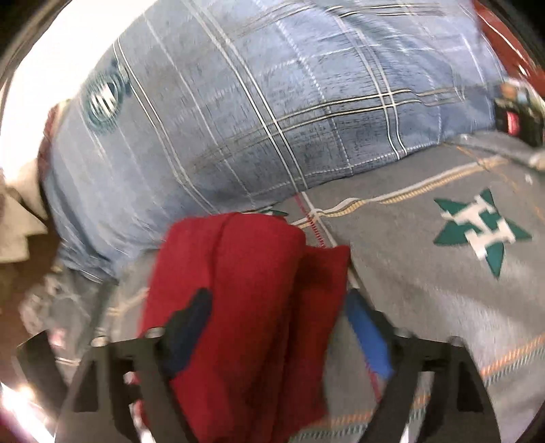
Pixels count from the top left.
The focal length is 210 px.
Between the blue plaid pillow at (x=272, y=102) and the spot at pixel (x=424, y=230), the one that comes first in depth is the spot at pixel (x=424, y=230).
Along the camera's viewing axis, the spot at pixel (x=265, y=190) is 29.4 centimeters out.
The distance from the camera to the spot at pixel (x=377, y=127) minus the distance to the spot at pixel (x=435, y=242) comes out to 8.2 centimeters.
Measured in 3D, the distance from the spot at pixel (x=300, y=197) to the spot at pixel (x=424, y=230) is 16.3 centimeters.
